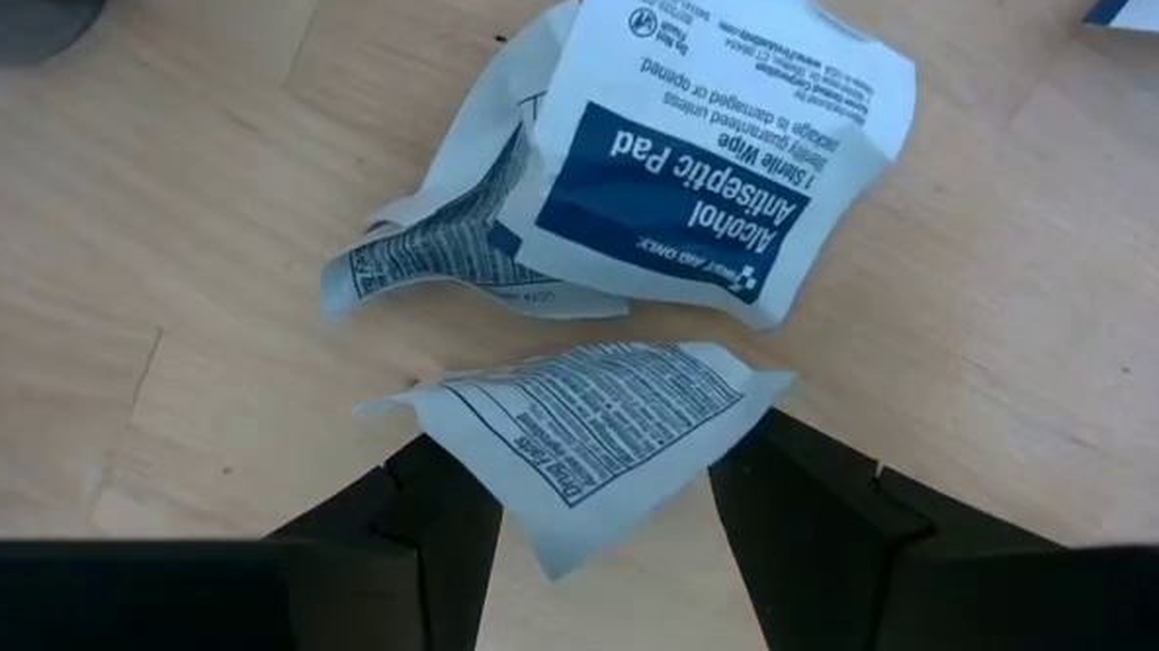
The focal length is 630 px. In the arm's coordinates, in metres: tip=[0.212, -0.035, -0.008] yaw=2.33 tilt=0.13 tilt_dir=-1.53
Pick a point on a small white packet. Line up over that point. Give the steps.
Small white packet: at (425, 243)
Spot straight below the gripper: (601, 410)
Error right in the picture ≈ -0.027 m
Error up in the picture ≈ 0.030 m
Picture right, in the arm's axes = (cos(yaw), sin(yaw)) = (cos(2.33), sin(2.33)) = (-0.688, 0.725)
Picture up, in the arm's axes = (-sin(yaw), cos(yaw)) = (-0.725, -0.688)
Move = error right × picture right + error up × picture up = -0.027 × (-0.688, 0.725) + 0.030 × (-0.725, -0.688) = (-0.003, -0.040) m
Target = tip + move = (0.212, -0.035) + (-0.003, -0.040) = (0.209, -0.075) m
Distance to move = √((-0.003)² + (-0.040)²) = 0.040 m
Lined up to begin with (within 0.02 m)? 0.040 ≥ 0.02, so no
